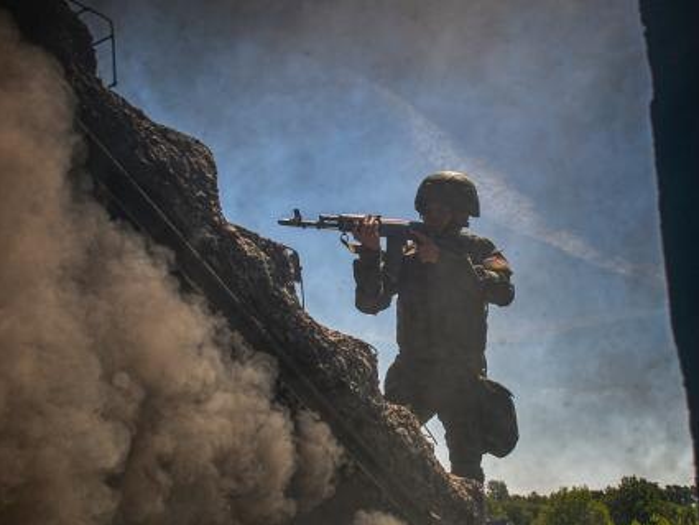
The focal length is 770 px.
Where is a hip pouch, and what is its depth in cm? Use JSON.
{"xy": [497, 418], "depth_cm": 344.0}
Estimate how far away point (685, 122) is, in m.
1.279
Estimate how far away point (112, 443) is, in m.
1.646
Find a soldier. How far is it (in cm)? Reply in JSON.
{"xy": [439, 313], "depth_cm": 350.2}
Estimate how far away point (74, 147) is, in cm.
164.5
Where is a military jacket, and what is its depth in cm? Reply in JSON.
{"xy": [438, 295], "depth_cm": 354.7}
